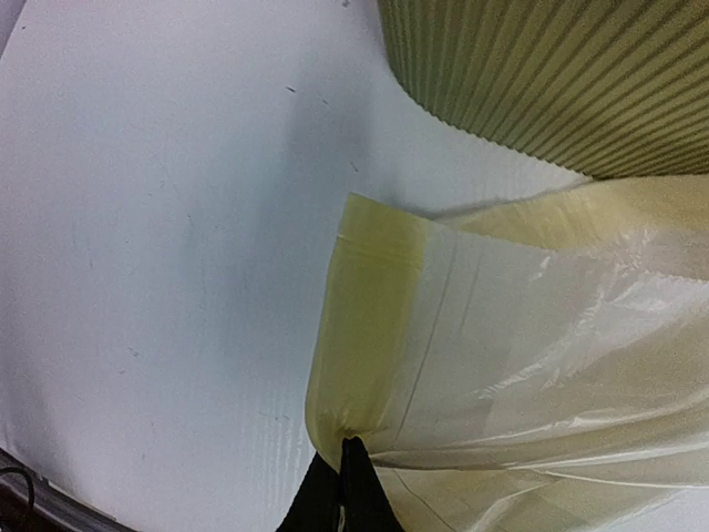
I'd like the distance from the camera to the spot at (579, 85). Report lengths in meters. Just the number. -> 0.089
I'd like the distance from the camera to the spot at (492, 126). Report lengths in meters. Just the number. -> 0.146
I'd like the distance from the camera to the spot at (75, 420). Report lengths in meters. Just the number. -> 0.187
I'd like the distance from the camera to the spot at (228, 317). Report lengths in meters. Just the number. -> 0.175
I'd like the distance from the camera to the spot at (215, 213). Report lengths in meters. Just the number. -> 0.179
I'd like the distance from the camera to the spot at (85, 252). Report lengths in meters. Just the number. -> 0.190
